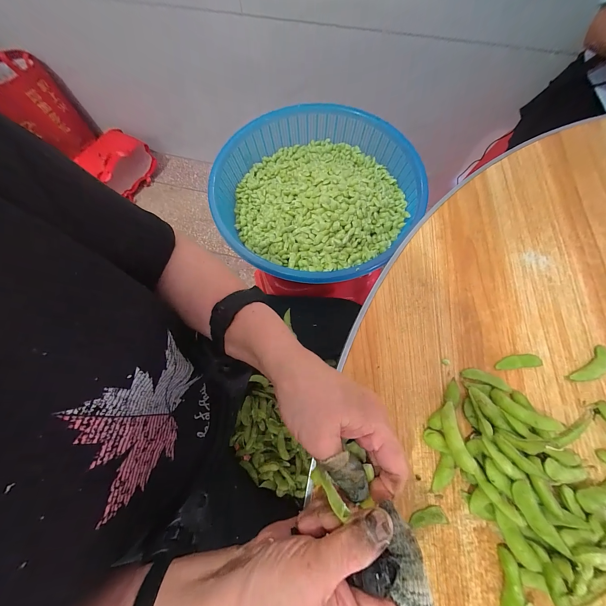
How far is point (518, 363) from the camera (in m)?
0.257
